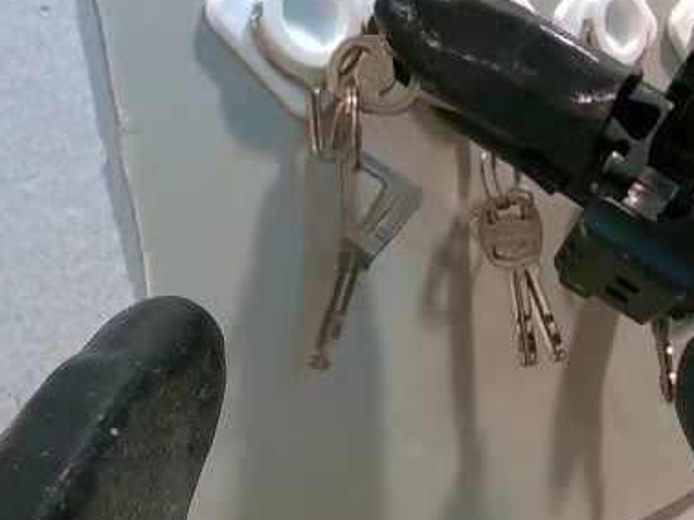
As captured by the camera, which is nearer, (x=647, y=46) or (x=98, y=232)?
(x=98, y=232)

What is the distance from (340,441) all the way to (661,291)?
0.109m

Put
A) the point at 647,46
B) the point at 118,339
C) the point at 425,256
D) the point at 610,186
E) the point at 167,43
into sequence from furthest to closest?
the point at 647,46, the point at 425,256, the point at 167,43, the point at 610,186, the point at 118,339

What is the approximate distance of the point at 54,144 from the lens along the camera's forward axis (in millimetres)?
182

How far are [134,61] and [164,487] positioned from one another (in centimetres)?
13.3

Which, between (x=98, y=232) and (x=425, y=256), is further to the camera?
(x=425, y=256)

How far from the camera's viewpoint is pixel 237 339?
0.205 m

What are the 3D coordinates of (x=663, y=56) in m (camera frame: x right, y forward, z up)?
(0.121, 0.277, 0.078)

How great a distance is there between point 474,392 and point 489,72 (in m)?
0.119

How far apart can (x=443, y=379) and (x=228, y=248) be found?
0.087 meters

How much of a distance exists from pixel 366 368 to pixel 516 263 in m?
0.058

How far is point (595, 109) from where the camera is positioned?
0.164 m

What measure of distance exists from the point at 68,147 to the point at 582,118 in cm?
12.1

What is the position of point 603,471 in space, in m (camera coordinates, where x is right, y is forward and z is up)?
(0.105, 0.296, -0.086)

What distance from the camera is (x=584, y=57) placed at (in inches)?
6.62

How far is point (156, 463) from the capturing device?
0.077 metres

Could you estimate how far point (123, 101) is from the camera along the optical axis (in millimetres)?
187

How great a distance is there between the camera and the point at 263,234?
20.4 centimetres

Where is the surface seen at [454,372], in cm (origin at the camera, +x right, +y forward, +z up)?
(3.6, 24.5, -3.7)

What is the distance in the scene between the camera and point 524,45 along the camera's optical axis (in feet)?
0.564

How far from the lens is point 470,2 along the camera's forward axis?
0.581 ft

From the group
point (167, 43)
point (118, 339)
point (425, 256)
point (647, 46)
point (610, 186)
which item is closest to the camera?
point (118, 339)

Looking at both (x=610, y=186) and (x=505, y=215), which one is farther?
(x=505, y=215)
